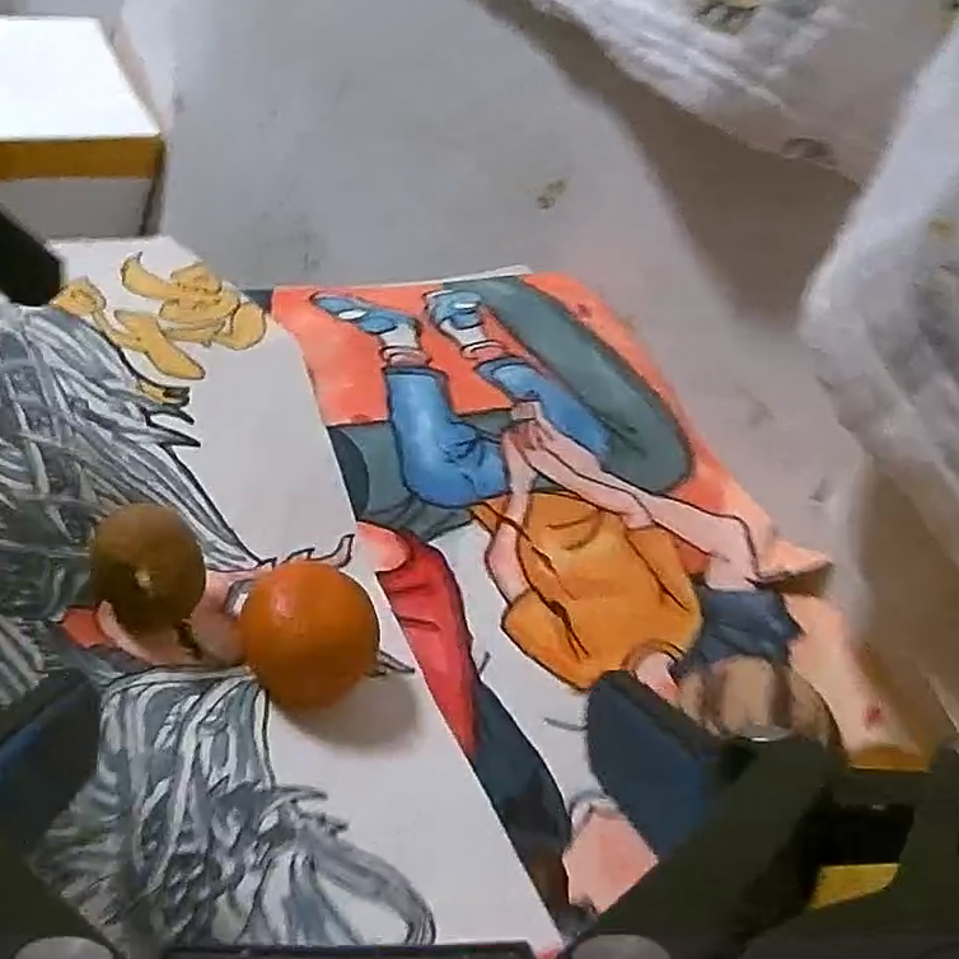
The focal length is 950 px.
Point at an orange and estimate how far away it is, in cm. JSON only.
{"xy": [308, 623], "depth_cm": 21.6}
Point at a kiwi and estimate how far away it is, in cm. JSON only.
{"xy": [145, 555], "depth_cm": 21.5}
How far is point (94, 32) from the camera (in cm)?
106.5
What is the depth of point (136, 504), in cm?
22.7
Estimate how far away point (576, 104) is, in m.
0.392
